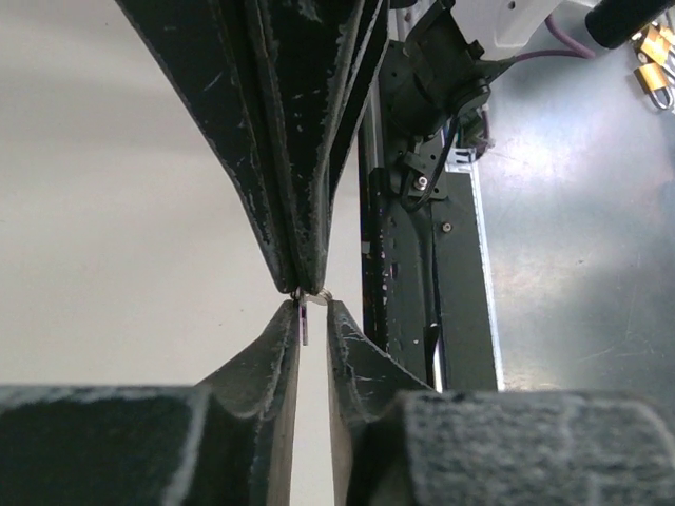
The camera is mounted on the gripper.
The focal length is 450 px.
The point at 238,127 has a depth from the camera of 88 millimeters.
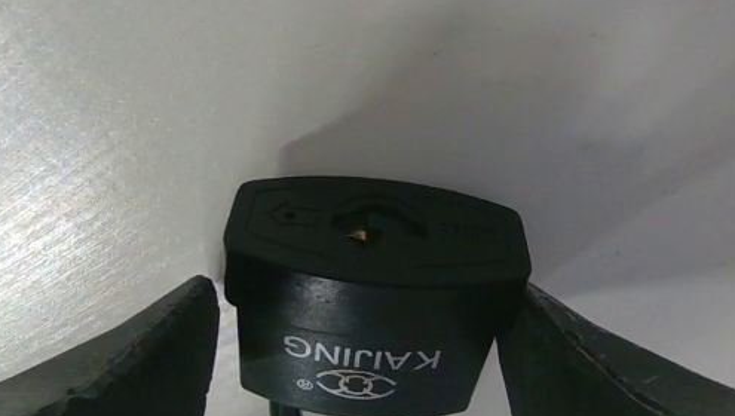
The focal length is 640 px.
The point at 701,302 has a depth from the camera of 155 millimeters.
